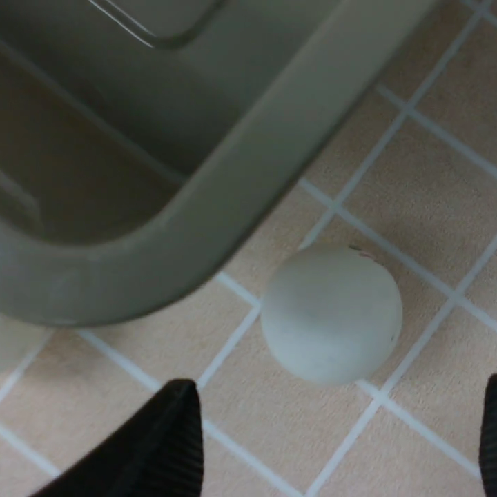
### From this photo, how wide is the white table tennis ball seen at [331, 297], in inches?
1.5 inches.

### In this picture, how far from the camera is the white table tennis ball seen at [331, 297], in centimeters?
16.7 centimeters.

